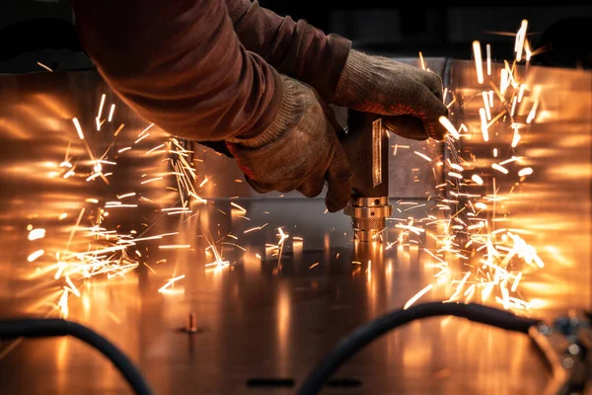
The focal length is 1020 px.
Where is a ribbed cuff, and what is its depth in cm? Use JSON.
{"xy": [279, 118], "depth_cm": 121.8}
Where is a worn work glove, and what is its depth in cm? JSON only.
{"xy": [297, 150], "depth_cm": 124.9}
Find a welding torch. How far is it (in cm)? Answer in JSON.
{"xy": [372, 168], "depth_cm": 142.7}
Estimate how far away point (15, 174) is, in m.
1.15
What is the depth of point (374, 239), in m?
1.52
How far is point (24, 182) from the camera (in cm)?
116.5
